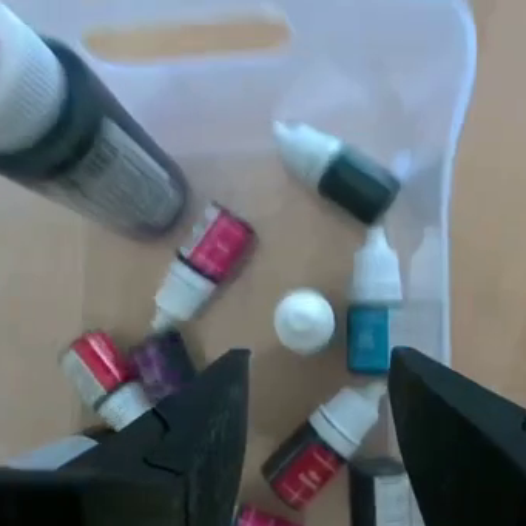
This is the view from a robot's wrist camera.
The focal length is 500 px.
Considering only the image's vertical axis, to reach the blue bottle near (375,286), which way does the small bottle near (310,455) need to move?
up
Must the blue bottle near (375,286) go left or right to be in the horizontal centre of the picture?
left
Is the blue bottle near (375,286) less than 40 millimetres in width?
yes
